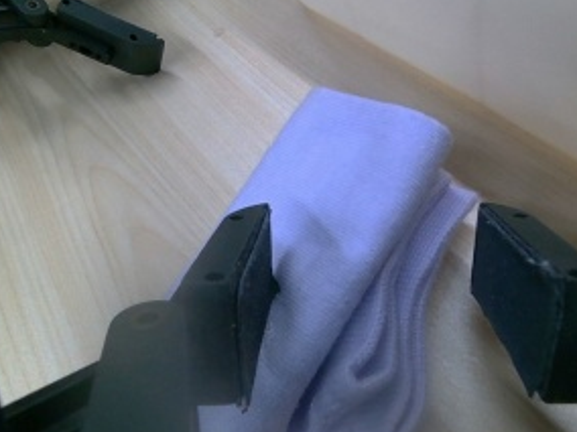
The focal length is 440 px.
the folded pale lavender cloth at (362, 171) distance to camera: 96 mm
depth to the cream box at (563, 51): 90 mm
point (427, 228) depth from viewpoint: 100 mm
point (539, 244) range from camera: 71 mm
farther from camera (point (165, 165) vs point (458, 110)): point (165, 165)
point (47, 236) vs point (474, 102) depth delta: 47 mm
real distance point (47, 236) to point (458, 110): 162 mm
